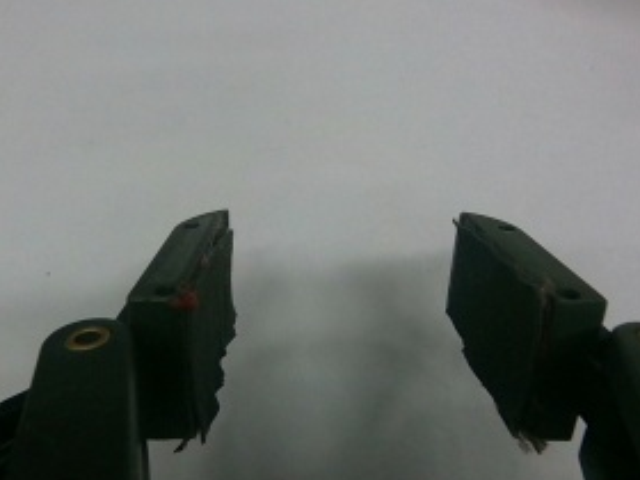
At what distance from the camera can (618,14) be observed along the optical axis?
0.191m

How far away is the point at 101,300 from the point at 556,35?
0.586ft

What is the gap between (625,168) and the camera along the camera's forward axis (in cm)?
14.7

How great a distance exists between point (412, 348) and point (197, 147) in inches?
3.46

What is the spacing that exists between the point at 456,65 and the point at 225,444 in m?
0.143

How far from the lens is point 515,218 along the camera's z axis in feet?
0.450

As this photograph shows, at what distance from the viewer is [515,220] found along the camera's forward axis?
0.136 meters

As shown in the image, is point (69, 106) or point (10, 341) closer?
point (10, 341)

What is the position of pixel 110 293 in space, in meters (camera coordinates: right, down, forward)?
(-0.053, 0.014, 0.123)

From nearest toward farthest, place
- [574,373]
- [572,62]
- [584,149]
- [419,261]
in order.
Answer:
[574,373] < [419,261] < [584,149] < [572,62]

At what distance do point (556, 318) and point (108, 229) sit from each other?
113 mm

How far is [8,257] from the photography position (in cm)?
13.0

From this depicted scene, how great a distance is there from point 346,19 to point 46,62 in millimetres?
113

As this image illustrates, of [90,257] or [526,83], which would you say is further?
[526,83]

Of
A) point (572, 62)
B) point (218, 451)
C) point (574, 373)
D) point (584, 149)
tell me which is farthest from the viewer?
point (572, 62)

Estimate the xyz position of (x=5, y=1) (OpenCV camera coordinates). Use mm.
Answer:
(-133, -101, 201)

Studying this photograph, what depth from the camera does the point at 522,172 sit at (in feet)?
0.481

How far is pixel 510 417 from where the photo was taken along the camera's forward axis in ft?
0.255

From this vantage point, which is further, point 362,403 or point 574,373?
point 362,403

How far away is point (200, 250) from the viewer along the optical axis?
0.082 metres

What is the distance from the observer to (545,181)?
145mm

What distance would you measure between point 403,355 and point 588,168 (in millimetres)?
82

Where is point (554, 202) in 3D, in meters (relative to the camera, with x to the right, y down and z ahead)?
(0.065, -0.010, 0.140)
